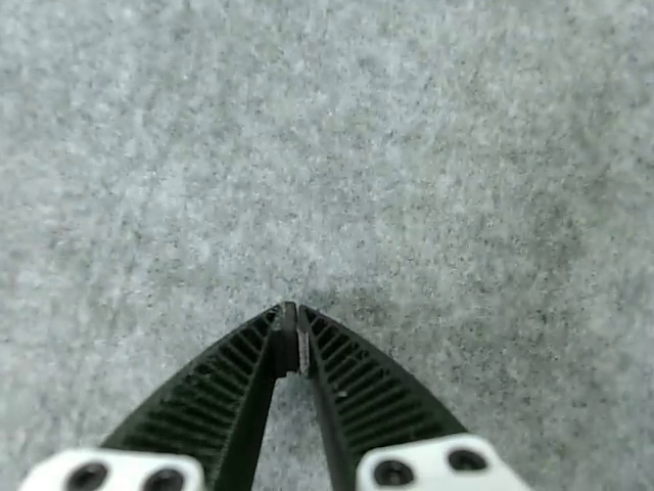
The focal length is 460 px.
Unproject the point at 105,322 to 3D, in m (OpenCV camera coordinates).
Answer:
(-0.062, 0.024, 0.138)

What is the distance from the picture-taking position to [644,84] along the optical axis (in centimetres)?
13.9

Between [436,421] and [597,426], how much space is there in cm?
7.8

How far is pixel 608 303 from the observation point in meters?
0.135

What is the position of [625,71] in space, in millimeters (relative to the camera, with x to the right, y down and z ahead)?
(93, -51, 140)

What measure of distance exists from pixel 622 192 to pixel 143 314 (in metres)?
0.145

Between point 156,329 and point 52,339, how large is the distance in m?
0.031

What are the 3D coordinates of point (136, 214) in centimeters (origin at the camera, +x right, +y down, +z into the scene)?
(-5.3, -0.8, 14.0)

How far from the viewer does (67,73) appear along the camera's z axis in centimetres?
14.3

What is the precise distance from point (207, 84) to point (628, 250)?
0.439 ft

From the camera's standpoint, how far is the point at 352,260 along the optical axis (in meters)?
0.137

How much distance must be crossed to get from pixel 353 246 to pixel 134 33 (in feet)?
0.306

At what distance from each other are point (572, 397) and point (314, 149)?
10.3cm

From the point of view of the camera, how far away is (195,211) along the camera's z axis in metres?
0.139

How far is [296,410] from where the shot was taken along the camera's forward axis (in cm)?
13.5

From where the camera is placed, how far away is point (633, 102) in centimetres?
13.9

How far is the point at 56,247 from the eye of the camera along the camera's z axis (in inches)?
5.51

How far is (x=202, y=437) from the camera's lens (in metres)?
0.082
